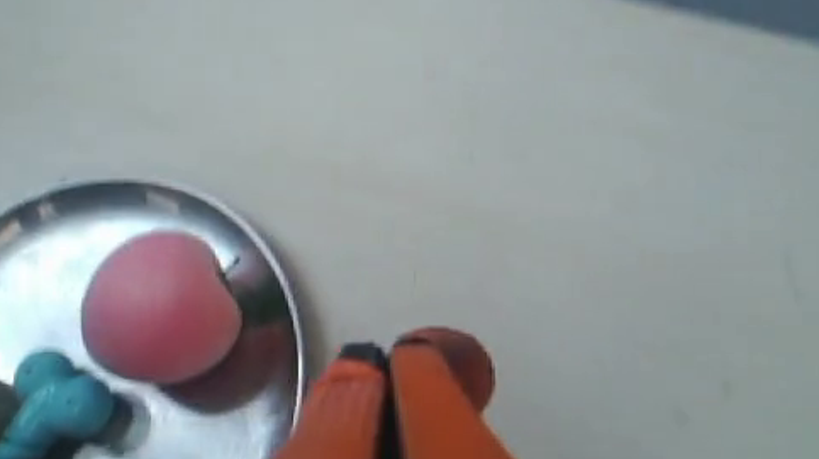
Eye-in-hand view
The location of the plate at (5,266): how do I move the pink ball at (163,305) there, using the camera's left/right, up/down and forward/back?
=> Left by 11.9 cm; up by 1.0 cm; forward by 9.3 cm.
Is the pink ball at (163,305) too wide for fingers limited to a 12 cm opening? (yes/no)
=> No.
